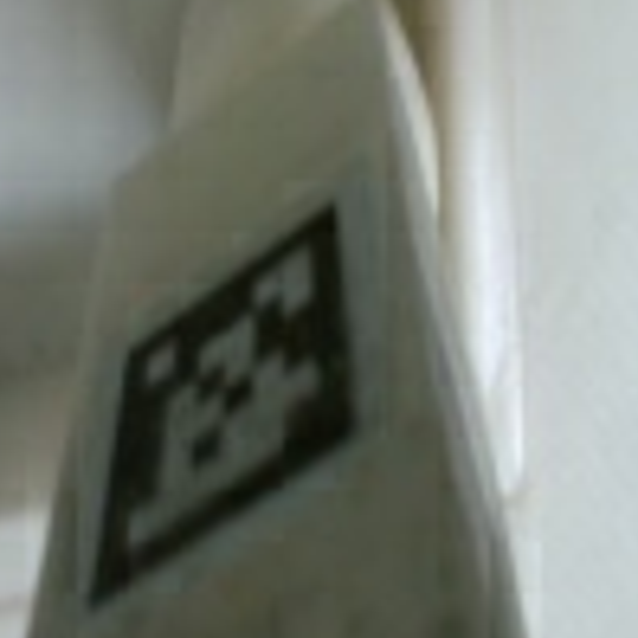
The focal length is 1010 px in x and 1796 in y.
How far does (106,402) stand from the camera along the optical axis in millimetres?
85

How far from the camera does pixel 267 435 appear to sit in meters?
0.073

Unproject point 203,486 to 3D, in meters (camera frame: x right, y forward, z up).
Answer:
(-0.008, 0.073, -0.007)

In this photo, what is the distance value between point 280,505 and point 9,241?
91 millimetres

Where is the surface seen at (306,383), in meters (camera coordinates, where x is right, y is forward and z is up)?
(-0.001, 0.074, -0.003)

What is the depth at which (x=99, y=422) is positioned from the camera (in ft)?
0.275

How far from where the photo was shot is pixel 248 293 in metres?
0.084

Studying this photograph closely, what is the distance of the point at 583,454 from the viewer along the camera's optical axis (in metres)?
0.133

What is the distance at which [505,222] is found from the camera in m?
0.125

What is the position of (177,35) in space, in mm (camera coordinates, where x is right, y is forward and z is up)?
(-20, 142, 23)

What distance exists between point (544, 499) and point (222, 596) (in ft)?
0.252

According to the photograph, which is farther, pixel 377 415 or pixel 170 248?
pixel 170 248

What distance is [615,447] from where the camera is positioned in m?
0.133

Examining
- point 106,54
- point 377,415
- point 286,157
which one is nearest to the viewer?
point 377,415

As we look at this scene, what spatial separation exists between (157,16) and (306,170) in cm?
5.7

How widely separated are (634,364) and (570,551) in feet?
0.053

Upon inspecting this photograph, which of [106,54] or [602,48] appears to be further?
[106,54]

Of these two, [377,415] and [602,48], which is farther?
[602,48]

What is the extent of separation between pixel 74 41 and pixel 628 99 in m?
0.074

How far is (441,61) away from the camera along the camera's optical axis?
122 millimetres

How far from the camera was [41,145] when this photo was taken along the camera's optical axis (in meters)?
0.144

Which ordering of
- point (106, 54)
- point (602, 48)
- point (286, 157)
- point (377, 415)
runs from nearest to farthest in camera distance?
point (377, 415)
point (286, 157)
point (602, 48)
point (106, 54)

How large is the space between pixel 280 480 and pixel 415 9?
8.0 centimetres
